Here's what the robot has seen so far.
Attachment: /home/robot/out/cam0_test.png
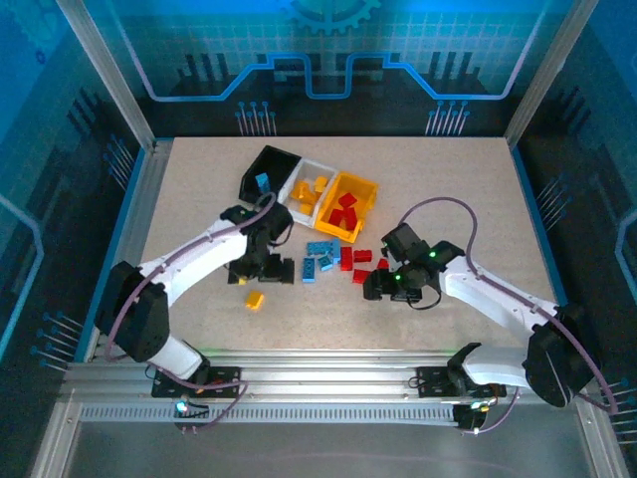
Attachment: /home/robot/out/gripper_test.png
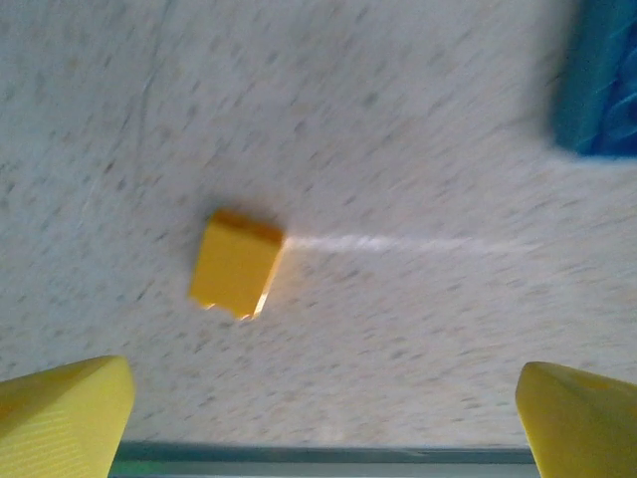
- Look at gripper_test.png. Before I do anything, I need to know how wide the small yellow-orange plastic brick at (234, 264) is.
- Looks like 1.2in.
